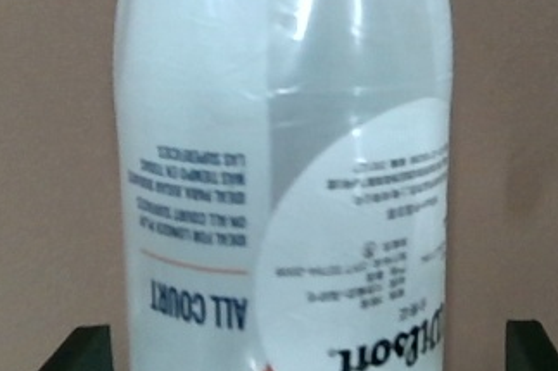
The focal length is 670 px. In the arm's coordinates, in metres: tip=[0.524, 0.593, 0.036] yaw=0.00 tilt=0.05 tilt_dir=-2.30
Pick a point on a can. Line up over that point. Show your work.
Can: at (289, 194)
Spot straight below the gripper: (309, 333)
Offset right in the image ≈ 0.000 m
Offset up in the image ≈ 0.046 m
Image right, in the arm's axes = (cos(yaw), sin(yaw)) = (cos(0.00), sin(0.00)) = (1.000, 0.000)
Image up, in the arm's axes = (-sin(yaw), cos(yaw)) = (0.000, 1.000)
Move = offset right × image right + offset up × image up = 0.000 × (1.000, 0.000) + 0.046 × (0.000, 1.000) = (0.000, 0.046) m
Target = tip + move = (0.524, 0.593) + (0.000, 0.046) = (0.524, 0.639) m
Distance to move = √(0.000² + 0.046²) = 0.046 m
Lined up already (within 0.02 m)? 0.046 ≥ 0.02, so no
